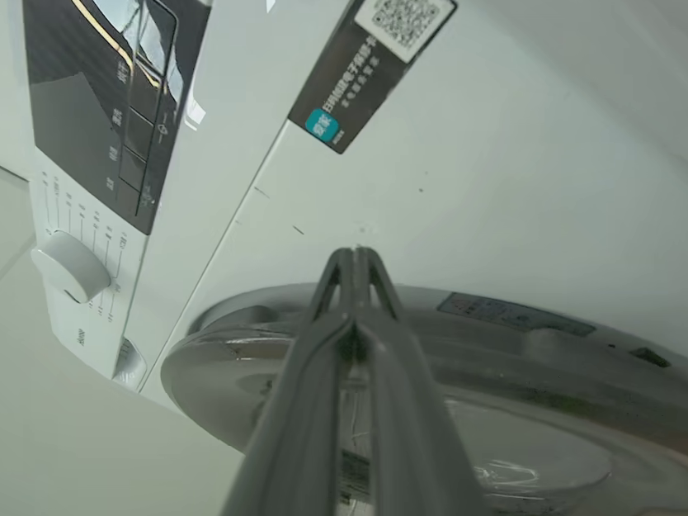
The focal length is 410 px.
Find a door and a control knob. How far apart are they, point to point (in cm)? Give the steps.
Door: at (566, 406), depth ≈ 18.2 cm
Control knob: at (71, 266), depth ≈ 30.1 cm
Difference across the image ≈ 30.7 cm
Depth difference = 30.1 − 18.2 = 11.9 cm
Total distance = √(difference across the image² + depth difference²) = √(30.7² + 11.9²) = 32.9 cm
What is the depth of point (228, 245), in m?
0.24
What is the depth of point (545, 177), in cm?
15.3
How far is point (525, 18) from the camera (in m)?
0.14
